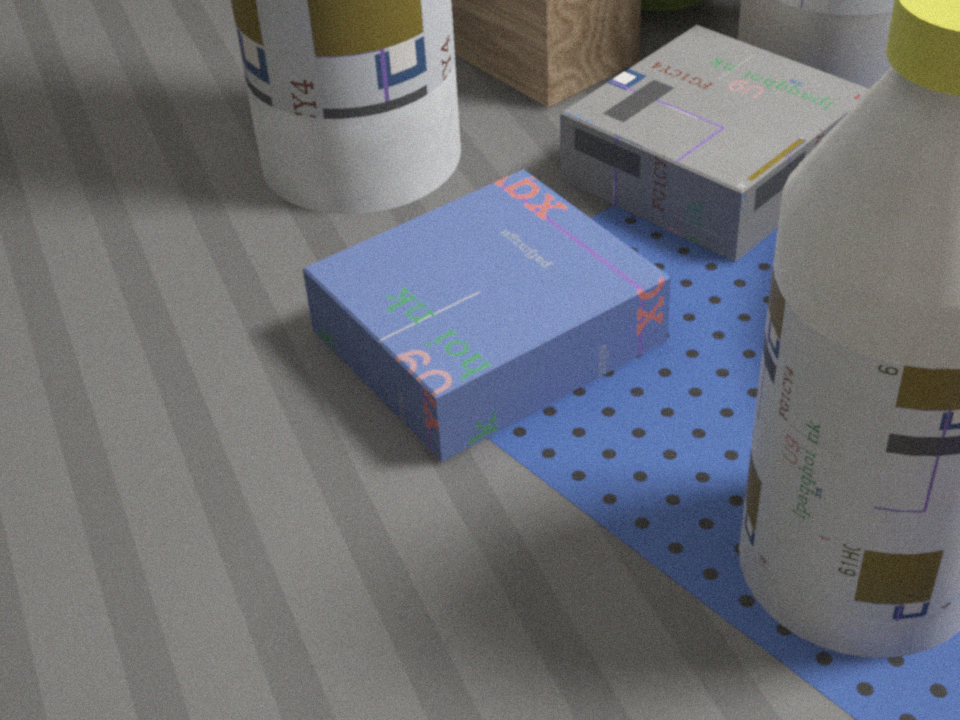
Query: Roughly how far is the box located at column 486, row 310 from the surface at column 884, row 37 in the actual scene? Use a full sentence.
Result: From the box located at column 486, row 310 to the surface at column 884, row 37 it is 21.0 centimetres.
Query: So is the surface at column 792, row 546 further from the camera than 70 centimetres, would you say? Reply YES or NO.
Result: NO
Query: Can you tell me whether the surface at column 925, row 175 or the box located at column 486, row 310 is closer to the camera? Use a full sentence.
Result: Between the box located at column 486, row 310 and the surface at column 925, row 175, the nearer to the camera turns out to be the surface at column 925, row 175.
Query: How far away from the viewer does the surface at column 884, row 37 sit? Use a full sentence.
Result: From the viewpoint of this photo, the surface at column 884, row 37 is 51.3 centimetres away.
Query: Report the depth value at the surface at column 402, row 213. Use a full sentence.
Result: By my estimate, the surface at column 402, row 213 is 49.6 centimetres from the camera.
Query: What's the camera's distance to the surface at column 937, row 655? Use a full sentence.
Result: The scene depth at the surface at column 937, row 655 is 34.4 centimetres.
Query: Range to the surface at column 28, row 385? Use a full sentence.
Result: Looking through the camera, the surface at column 28, row 385 is about 43.6 centimetres away.
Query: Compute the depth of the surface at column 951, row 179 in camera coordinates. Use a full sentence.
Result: The surface at column 951, row 179 appears at a camera distance of 26.3 centimetres.
